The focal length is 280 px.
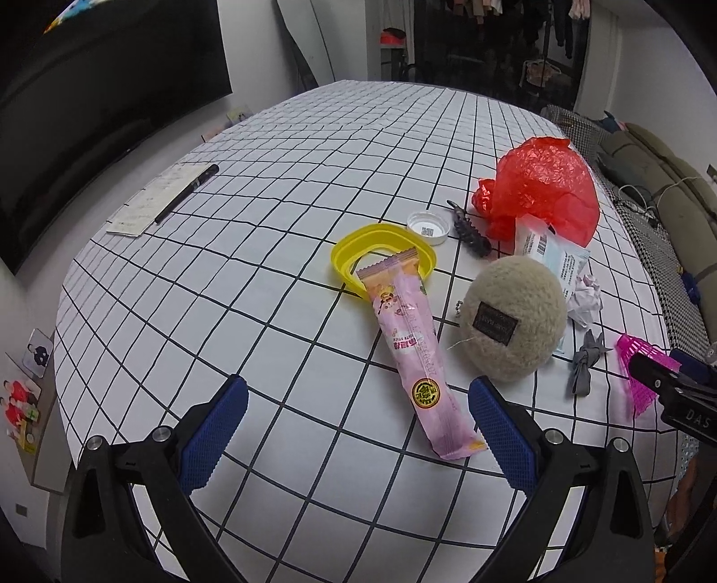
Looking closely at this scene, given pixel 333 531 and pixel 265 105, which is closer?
pixel 333 531

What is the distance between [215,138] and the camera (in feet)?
1.586

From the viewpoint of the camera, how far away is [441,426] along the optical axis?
4.89 inches

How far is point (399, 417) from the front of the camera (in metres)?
0.152

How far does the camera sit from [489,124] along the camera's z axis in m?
0.477

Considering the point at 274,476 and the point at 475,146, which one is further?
the point at 475,146

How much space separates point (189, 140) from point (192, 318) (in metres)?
1.446

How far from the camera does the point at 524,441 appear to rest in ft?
0.213

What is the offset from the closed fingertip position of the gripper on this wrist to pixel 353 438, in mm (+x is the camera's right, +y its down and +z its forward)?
(-3, 45, 15)

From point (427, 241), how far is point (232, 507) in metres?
0.251

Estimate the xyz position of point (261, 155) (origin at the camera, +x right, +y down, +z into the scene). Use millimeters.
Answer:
(-157, -233, 380)

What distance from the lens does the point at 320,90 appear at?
2.341 feet

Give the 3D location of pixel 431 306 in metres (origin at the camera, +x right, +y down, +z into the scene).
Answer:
(0.054, 0.005, 0.198)

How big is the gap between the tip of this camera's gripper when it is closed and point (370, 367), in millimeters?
43

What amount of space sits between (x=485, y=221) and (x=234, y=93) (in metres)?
1.745

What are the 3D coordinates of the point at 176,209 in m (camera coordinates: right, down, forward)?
(-0.254, -0.127, 0.307)

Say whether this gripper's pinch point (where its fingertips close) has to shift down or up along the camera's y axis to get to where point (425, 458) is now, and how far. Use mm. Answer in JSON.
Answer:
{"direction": "down", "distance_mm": 56}

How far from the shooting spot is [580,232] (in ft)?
0.569

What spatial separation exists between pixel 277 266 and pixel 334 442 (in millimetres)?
151

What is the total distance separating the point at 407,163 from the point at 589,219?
0.804 ft

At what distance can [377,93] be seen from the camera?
0.639 metres

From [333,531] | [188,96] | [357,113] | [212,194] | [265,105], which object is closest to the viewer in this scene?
[333,531]

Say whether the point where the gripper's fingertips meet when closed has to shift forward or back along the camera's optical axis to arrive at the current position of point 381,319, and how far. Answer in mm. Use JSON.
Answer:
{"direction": "forward", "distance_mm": 28}

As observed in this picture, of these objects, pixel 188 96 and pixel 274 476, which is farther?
pixel 188 96

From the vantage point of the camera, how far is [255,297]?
0.208 metres

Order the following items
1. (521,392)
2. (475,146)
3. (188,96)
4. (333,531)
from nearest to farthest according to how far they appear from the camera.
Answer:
(333,531), (521,392), (475,146), (188,96)

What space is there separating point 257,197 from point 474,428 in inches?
12.45
